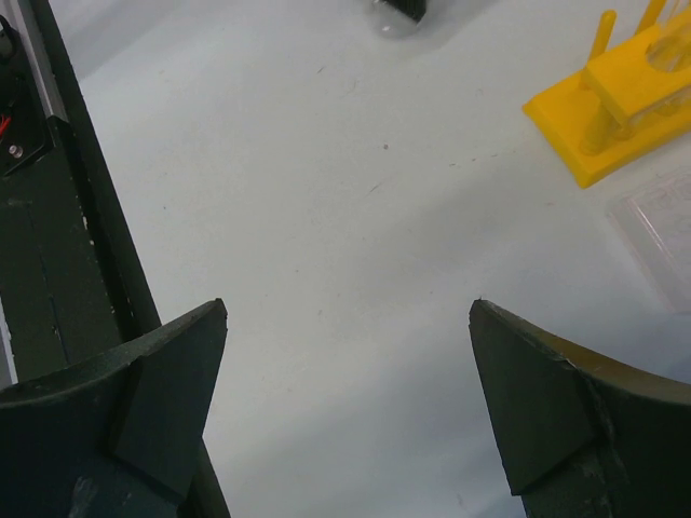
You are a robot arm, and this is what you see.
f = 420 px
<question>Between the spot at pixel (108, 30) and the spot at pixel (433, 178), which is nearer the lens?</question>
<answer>spot at pixel (433, 178)</answer>
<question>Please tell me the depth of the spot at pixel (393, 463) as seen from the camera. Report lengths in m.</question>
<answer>0.294</answer>
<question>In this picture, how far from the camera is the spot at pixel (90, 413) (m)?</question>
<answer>0.072</answer>
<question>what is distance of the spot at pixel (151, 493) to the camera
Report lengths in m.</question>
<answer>0.094</answer>
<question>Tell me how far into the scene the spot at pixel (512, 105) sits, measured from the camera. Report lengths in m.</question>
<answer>0.326</answer>
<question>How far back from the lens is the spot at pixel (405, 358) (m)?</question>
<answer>0.307</answer>
